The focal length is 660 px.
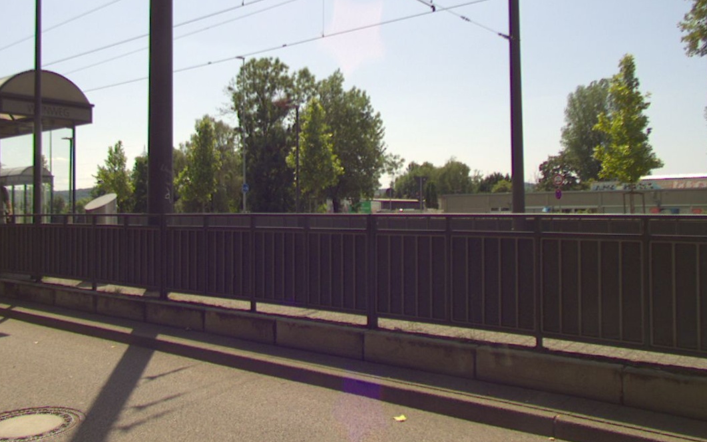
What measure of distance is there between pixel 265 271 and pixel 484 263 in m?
2.23

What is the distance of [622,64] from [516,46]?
688 inches

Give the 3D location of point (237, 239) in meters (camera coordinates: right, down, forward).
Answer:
(-1.18, 0.19, 6.65)

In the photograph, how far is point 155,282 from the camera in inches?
293

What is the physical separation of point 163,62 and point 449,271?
4.74m

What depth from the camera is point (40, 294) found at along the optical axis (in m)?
8.58

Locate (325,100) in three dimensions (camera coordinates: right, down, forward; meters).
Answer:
(-2.84, -11.52, 65.17)

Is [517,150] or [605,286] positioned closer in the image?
[605,286]

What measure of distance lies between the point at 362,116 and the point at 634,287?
2442 inches

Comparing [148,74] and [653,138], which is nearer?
[148,74]

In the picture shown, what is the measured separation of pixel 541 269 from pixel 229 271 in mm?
3177

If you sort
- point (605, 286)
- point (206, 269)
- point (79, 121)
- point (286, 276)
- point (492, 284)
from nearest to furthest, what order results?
point (605, 286) < point (492, 284) < point (286, 276) < point (206, 269) < point (79, 121)

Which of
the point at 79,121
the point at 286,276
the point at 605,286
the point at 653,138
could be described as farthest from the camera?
the point at 653,138

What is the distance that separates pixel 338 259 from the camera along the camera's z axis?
589 cm

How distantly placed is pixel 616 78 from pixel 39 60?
95.7 ft

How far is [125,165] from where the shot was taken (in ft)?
199

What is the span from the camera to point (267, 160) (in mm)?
59868

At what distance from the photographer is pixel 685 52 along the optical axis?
2714 cm

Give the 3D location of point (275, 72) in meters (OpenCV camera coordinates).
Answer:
(-7.54, -13.96, 63.34)

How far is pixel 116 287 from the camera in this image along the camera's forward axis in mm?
8068

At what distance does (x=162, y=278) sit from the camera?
7.44 m

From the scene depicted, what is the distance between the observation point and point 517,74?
17686 millimetres

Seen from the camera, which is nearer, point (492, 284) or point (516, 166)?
point (492, 284)
